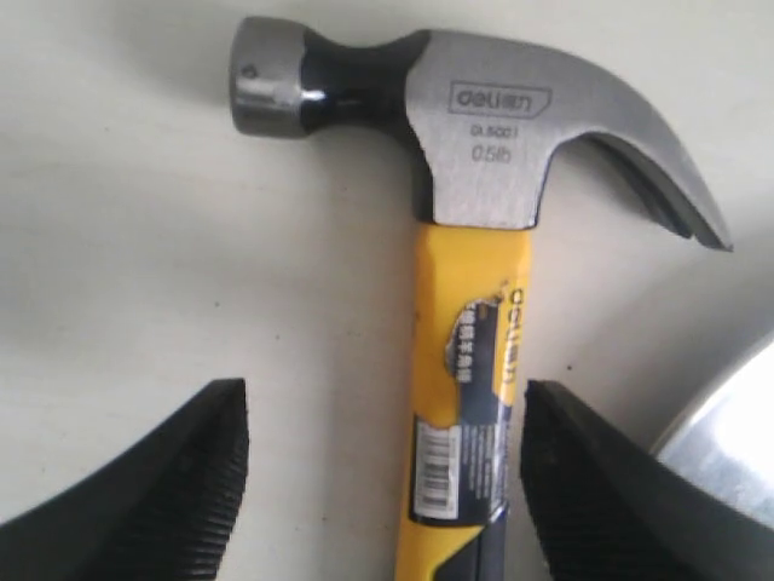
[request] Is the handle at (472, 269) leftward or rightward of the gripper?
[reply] right
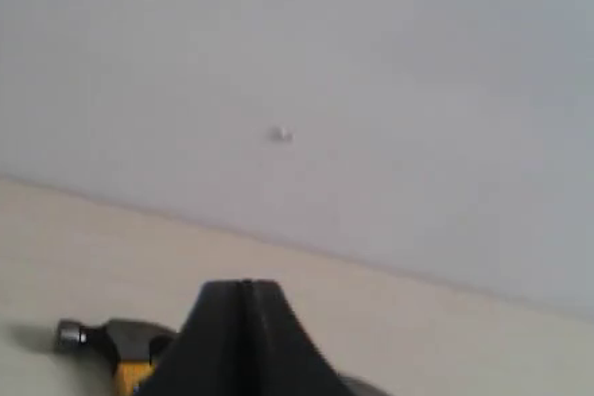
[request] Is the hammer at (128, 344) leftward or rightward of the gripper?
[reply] left
